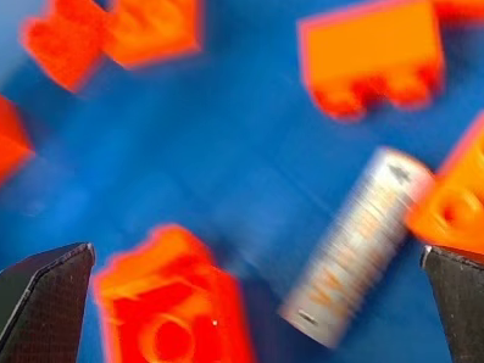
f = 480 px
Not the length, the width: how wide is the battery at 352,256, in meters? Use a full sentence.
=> Measured across, the battery at 352,256 comes to 0.015 m.
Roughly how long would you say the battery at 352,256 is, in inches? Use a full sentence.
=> At its longest, the battery at 352,256 measures roughly 1.8 in.
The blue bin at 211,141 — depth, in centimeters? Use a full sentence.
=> The blue bin at 211,141 sits 14.5 cm from the camera.
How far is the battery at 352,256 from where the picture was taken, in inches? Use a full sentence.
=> The battery at 352,256 has a depth from the camera of 4.2 in.
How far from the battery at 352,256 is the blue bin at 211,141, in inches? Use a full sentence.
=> A string stretched from the blue bin at 211,141 to the battery at 352,256 would measure 2.3 in.
